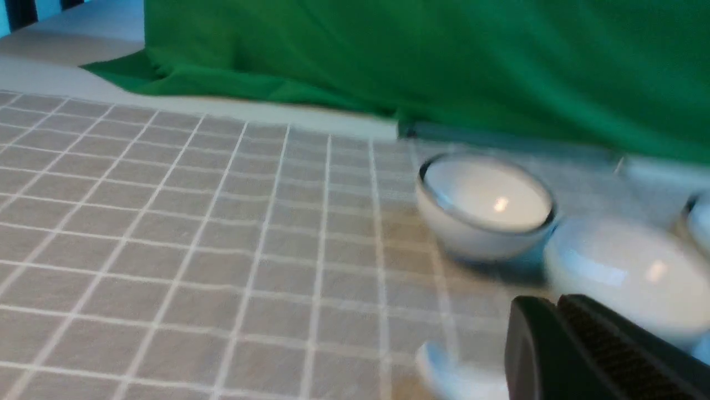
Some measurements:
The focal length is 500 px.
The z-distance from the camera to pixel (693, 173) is sixty-seven centimetres.
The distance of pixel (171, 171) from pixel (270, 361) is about twenty-three centimetres.
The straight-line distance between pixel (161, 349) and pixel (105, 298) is six centimetres.
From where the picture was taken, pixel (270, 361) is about thirty centimetres away.
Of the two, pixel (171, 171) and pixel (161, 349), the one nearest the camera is pixel (161, 349).
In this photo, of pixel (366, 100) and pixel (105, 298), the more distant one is pixel (366, 100).
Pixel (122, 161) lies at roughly forty-six centimetres from the camera.
